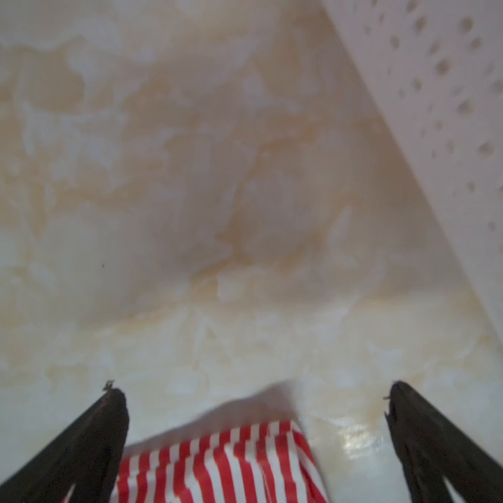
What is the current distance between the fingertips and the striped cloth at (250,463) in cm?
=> 5.2 centimeters.
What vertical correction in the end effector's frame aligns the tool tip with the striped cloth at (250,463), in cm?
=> Down 5.1 centimeters.
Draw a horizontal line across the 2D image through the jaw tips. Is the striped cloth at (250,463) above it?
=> No.
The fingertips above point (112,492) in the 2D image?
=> Yes.
